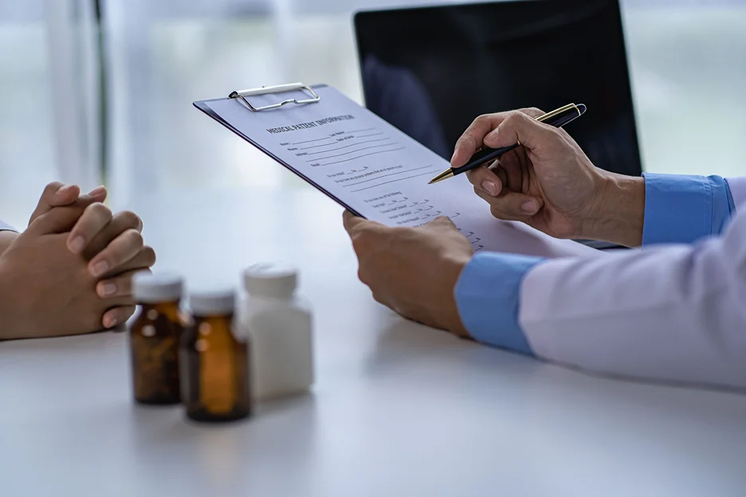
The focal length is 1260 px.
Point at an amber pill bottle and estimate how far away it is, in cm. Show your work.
Pixel: (156, 338)
Opposite edges: (155, 402), (158, 275)
Size in the image = √((158 - 155)² + (402 - 275)²) = 127 px
True size ≈ 7.1 cm
Distance = focal length · true size / size in the image = 1260 · 7.1 / 127 = 70.4 cm
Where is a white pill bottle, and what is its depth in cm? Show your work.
Pixel: (277, 331)
Opposite edges: (269, 263), (285, 395)
Size in the image = √((285 - 269)² + (395 - 263)²) = 133 px
True size ≈ 7.5 cm
Distance = focal length · true size / size in the image = 1260 · 7.5 / 133 = 71.1 cm
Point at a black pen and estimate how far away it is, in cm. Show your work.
Pixel: (496, 153)
Opposite edges: (427, 183), (583, 105)
Size in the image = √((583 - 427)² + (183 - 105)²) = 174 px
True size ≈ 14.6 cm
Distance = focal length · true size / size in the image = 1260 · 14.6 / 174 = 105.7 cm
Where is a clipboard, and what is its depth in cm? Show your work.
Pixel: (369, 166)
Opposite edges: (197, 102), (595, 252)
Size in the image = √((595 - 197)² + (252 - 102)²) = 425 px
True size ≈ 32.9 cm
Distance = focal length · true size / size in the image = 1260 · 32.9 / 425 = 97.5 cm
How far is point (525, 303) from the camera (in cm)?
77.2
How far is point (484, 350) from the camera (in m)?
0.801
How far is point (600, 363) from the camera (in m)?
0.753
